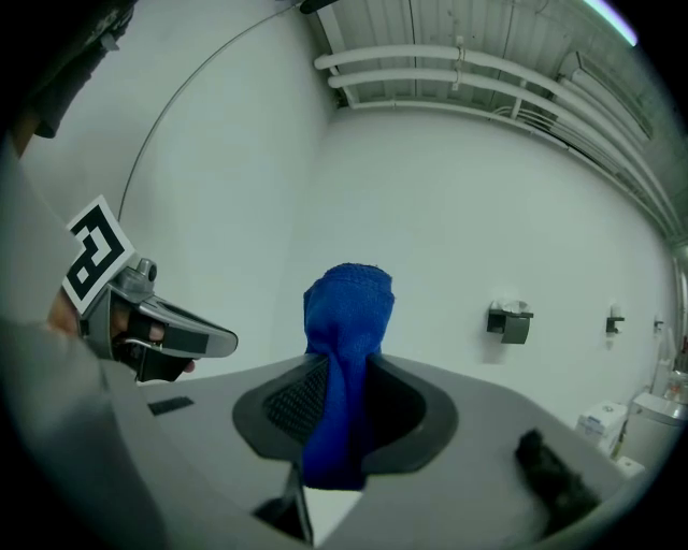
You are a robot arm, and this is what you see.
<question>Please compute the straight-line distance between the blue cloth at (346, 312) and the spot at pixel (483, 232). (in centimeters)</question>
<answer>88.3</answer>
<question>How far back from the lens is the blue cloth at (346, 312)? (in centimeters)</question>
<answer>10.4</answer>
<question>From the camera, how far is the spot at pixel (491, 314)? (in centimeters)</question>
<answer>55.1</answer>
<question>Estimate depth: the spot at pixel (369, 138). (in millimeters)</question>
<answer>923</answer>
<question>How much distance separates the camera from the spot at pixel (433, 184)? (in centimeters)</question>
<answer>74.7</answer>
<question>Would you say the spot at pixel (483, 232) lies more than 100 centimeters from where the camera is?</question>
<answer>nope</answer>
